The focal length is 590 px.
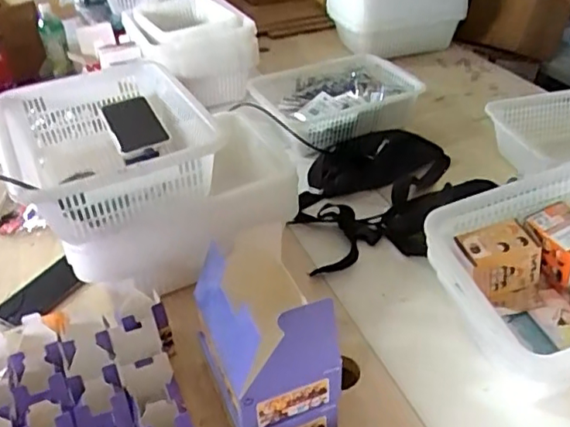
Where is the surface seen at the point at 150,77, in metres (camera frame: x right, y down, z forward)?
(-0.219, -0.222, 0.976)

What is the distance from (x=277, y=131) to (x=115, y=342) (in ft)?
1.88

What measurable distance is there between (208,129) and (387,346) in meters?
0.43

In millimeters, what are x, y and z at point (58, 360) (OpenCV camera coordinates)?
(-281, 182, 745)

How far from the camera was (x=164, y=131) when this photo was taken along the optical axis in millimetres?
887

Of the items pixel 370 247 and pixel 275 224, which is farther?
pixel 370 247

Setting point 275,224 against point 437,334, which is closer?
point 275,224

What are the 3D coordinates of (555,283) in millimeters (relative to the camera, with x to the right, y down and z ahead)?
(372, 96, 797)

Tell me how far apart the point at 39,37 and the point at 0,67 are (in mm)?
164

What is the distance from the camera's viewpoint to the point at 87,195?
0.72 meters

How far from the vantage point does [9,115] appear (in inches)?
36.54

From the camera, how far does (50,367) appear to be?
73.7 centimetres

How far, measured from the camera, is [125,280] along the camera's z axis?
0.86m

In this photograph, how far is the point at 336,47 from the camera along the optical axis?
1.69m

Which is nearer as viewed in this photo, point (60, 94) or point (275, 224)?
point (275, 224)

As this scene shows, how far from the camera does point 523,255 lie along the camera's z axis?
769 millimetres

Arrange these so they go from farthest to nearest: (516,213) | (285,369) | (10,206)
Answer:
(10,206) > (516,213) > (285,369)

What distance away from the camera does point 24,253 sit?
3.565ft

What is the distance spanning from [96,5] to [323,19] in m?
0.64

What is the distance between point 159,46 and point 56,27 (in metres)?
0.40

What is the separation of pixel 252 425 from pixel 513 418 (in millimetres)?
322

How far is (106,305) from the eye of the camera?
87.5 centimetres

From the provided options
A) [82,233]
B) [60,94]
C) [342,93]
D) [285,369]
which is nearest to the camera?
[285,369]
